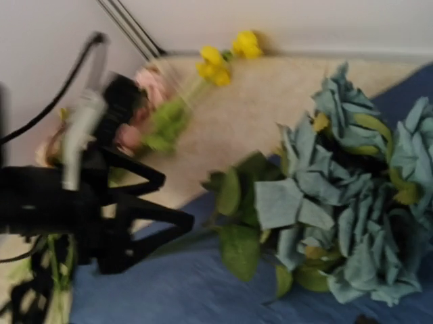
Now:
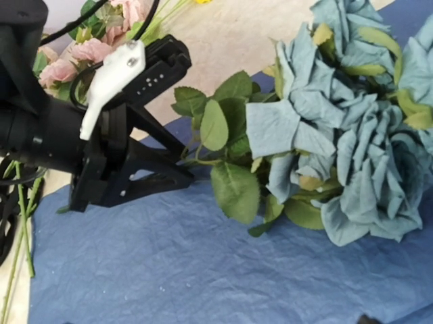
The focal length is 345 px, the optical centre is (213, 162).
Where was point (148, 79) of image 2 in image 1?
moved
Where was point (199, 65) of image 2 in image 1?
[222, 146]
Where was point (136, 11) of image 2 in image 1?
[160, 93]
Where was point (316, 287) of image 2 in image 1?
out of view
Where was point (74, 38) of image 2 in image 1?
hidden
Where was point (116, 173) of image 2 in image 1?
moved
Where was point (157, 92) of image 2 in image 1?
moved
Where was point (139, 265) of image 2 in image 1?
out of view
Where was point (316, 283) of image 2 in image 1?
out of view
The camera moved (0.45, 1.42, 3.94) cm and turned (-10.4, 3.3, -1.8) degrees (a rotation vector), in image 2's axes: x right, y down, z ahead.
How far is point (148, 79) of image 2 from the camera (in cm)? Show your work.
In image 1: it moved, so can't triangulate
Estimated depth ≈ 22.5 cm
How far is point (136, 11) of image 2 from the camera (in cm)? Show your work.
In image 1: (160, 93)
Lens distortion: too large to triangulate
Estimated depth ≈ 52.1 cm
